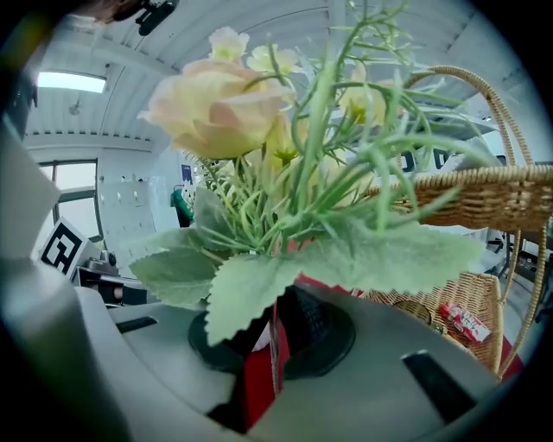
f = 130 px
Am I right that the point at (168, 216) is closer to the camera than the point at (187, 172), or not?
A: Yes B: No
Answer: A
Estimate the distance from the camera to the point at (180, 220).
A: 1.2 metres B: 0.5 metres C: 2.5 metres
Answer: C
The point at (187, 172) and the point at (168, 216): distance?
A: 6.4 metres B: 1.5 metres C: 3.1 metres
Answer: B
